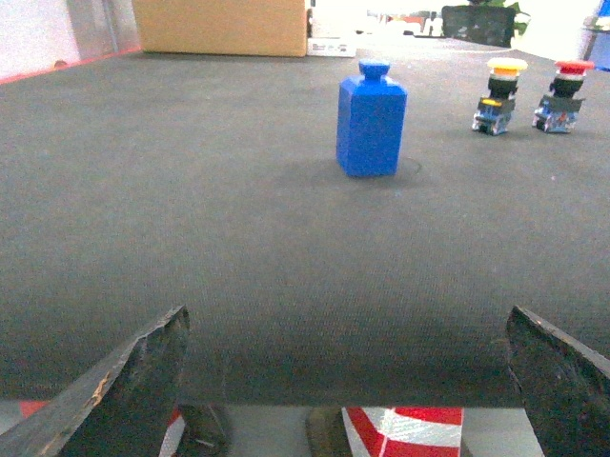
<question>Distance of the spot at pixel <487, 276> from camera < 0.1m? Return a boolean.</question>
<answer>false</answer>
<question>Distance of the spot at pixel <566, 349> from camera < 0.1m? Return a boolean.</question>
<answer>true</answer>
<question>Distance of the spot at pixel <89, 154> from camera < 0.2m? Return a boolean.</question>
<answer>false</answer>
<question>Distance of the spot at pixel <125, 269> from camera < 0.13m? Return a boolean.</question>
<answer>false</answer>
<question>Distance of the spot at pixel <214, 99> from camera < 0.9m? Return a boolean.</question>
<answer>true</answer>
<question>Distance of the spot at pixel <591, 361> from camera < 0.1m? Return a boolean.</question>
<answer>true</answer>
